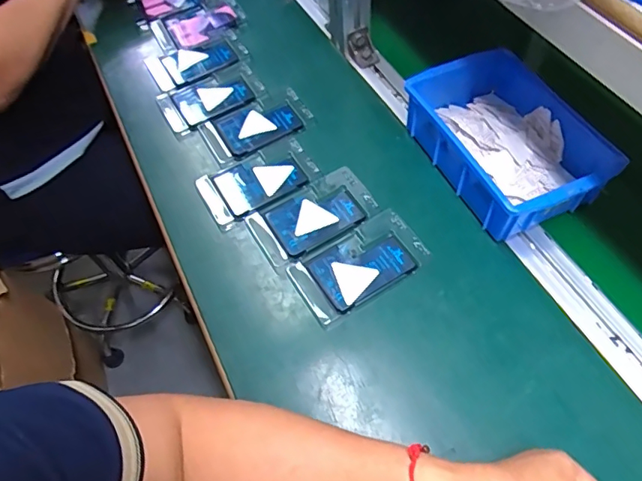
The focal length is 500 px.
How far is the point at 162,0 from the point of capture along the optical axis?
2.450 ft

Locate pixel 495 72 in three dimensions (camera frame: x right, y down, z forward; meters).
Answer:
(0.193, -0.187, 0.548)

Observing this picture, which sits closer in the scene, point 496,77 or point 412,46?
point 496,77

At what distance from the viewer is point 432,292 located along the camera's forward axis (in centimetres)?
46.6

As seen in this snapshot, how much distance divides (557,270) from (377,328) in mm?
187

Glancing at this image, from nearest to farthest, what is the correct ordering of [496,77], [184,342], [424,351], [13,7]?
[424,351] < [496,77] < [13,7] < [184,342]

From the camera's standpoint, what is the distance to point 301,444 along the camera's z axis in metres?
0.351

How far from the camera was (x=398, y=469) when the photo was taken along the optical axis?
32.7cm

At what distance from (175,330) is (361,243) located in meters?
0.863

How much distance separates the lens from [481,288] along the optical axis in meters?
0.468

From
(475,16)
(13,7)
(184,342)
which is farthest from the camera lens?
(184,342)

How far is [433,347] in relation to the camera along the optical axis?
17.31 inches

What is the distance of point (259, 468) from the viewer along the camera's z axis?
34.4 cm

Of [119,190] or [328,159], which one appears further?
[119,190]

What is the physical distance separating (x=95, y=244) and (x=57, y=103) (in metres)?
0.238

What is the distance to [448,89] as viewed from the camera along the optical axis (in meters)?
0.554

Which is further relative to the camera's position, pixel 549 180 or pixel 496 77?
pixel 496 77

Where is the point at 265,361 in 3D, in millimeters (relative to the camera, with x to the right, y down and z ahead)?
(-49, 108, 445)

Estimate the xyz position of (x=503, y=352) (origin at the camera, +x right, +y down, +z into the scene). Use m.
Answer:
(0.160, 0.098, 0.432)

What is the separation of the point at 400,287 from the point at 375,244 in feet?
0.170

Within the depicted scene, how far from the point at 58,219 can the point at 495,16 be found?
2.514ft

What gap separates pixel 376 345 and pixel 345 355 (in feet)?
0.095

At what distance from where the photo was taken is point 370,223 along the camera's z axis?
50.7 cm
